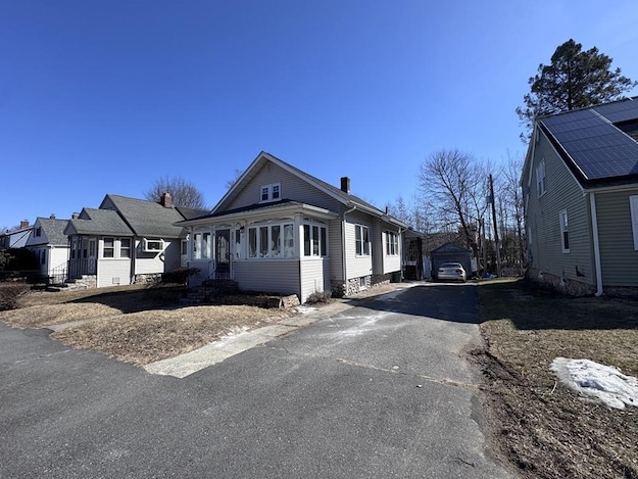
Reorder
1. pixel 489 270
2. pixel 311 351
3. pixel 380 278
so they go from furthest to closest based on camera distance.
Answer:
1. pixel 489 270
2. pixel 380 278
3. pixel 311 351

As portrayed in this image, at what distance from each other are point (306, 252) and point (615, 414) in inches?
382

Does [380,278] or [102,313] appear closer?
[102,313]

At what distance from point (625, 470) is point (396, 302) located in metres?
9.41

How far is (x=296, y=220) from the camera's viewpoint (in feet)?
38.7

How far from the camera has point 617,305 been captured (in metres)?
8.32

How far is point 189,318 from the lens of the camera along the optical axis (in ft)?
27.6

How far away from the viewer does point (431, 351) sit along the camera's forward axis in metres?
5.83

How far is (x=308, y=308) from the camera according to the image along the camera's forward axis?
11.0m

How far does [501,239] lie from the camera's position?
3568 centimetres

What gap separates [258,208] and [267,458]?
10.5 m

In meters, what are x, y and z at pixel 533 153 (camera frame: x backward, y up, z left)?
(-17.50, 4.82, -12.06)

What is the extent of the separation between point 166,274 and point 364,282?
1188 cm

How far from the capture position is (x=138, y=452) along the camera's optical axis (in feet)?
9.72

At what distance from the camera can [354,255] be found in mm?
14855

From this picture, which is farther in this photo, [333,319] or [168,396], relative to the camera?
[333,319]

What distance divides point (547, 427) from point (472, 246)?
31983mm

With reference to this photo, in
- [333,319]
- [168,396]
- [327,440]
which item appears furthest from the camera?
[333,319]

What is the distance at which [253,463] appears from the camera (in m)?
2.76

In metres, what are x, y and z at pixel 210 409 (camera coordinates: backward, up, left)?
(-3.81, -2.08, 1.33)

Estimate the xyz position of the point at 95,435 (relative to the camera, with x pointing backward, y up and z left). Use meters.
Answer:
(-3.29, -2.07, 2.36)

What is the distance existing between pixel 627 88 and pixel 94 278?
39.6 meters

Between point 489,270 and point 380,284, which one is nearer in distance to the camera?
point 380,284
